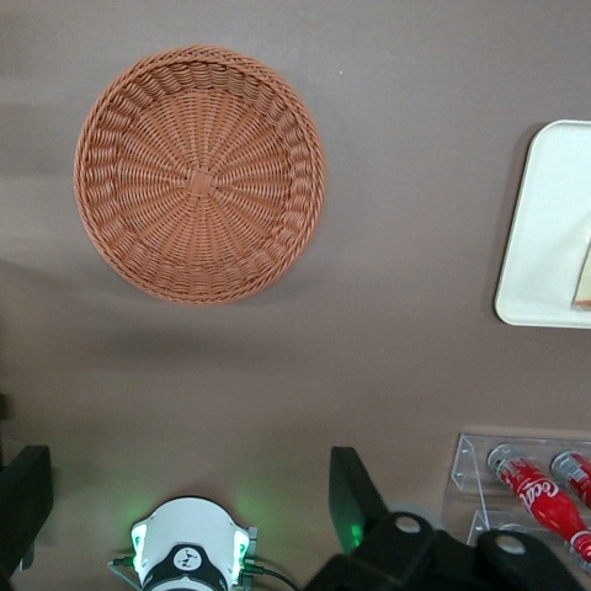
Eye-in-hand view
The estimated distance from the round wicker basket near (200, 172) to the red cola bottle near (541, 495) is 60.3 cm.
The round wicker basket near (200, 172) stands 5.8 cm high.
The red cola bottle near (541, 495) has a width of 4.9 cm.
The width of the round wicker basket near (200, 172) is 28.7 cm.
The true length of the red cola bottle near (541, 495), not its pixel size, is 15.3 cm.
